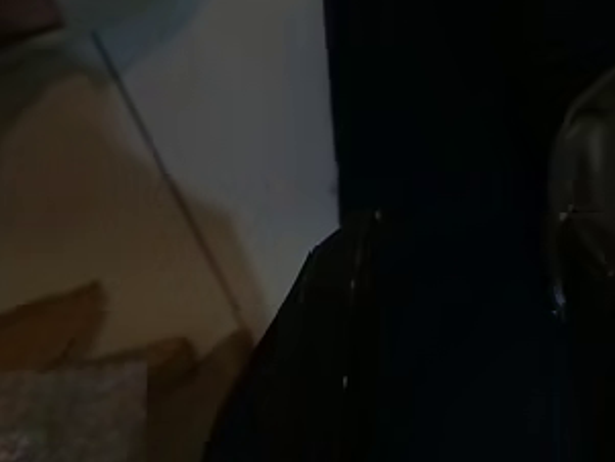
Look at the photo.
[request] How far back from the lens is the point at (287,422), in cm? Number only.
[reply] 7.5
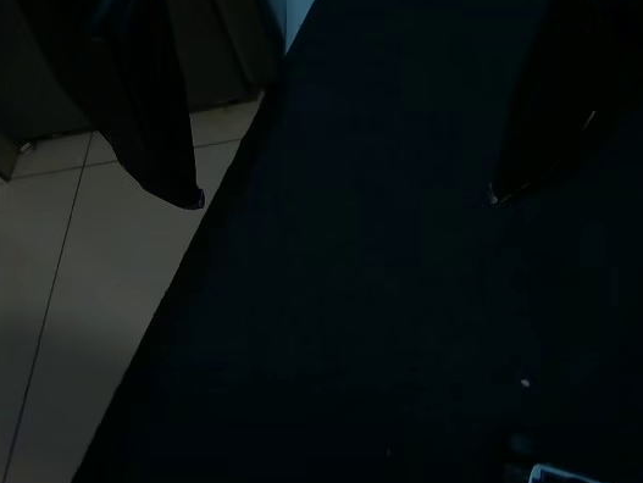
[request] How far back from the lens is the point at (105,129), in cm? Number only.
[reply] 8.0
